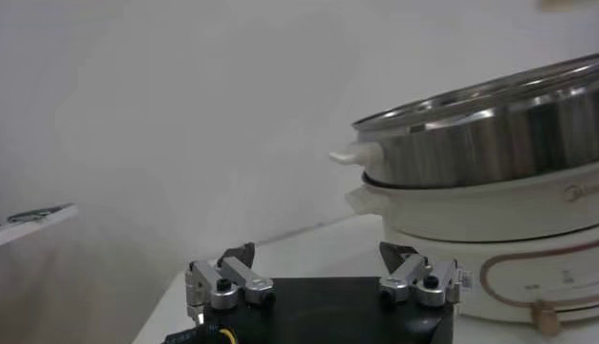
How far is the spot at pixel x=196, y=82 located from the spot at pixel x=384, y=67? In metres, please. 0.403 m.
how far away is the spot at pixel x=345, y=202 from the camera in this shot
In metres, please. 0.719 m.
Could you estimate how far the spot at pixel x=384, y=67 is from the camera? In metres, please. 0.685 m.
